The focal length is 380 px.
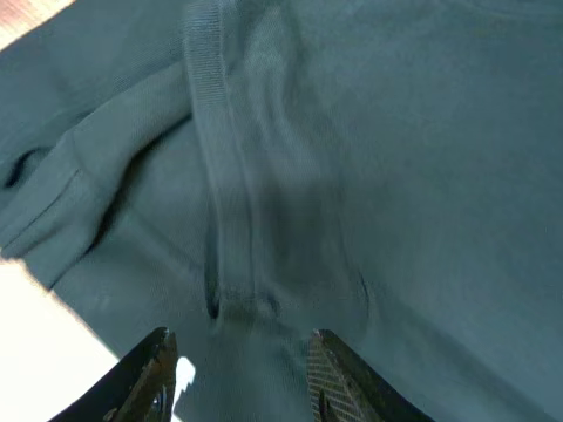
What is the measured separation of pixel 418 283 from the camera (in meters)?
0.188

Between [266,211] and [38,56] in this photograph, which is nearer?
[266,211]

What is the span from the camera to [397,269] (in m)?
0.189

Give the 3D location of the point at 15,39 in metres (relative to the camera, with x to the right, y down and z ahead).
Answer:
(-0.156, -0.101, 0.205)

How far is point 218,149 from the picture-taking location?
0.173 meters

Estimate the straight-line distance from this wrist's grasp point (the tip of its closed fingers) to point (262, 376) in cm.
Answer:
10.1

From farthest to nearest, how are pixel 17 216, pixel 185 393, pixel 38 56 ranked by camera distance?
pixel 38 56, pixel 185 393, pixel 17 216

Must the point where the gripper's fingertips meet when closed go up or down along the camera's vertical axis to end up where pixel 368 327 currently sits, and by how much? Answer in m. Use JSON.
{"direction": "down", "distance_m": 0.021}

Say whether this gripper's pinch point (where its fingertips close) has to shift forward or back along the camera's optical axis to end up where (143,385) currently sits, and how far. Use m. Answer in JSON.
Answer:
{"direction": "back", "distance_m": 0.026}

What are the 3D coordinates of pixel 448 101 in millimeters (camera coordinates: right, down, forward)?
(82, -54, 197)

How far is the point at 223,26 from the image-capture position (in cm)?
17.4

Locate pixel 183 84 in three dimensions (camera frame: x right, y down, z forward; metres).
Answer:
(-0.045, -0.058, 0.170)

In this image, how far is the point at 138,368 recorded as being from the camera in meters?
0.068

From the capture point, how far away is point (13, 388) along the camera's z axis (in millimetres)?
185

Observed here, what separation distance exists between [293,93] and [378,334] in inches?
4.84

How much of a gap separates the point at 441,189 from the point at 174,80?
0.137 m

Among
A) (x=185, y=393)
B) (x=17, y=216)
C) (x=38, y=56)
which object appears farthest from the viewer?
(x=38, y=56)

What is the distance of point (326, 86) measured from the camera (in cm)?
19.6

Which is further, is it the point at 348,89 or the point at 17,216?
the point at 348,89

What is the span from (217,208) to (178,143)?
0.040 m

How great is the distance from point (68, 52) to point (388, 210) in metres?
0.195

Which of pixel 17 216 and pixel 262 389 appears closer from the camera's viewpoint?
pixel 17 216

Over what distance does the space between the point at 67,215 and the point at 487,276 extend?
0.632 feet

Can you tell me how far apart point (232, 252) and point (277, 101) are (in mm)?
74

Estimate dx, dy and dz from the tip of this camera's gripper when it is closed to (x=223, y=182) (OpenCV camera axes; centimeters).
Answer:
(-1.6, -4.8, 7.9)

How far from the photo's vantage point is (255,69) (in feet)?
0.581

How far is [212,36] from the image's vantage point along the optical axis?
0.172 metres
